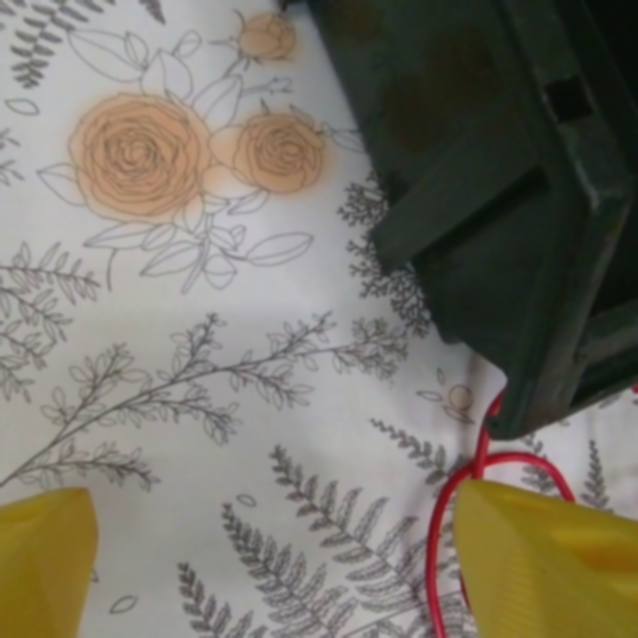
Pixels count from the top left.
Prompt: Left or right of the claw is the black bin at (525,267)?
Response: The black bin at (525,267) is positioned to the gripper's right.

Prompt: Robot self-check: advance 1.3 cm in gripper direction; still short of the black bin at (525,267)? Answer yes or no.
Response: Yes

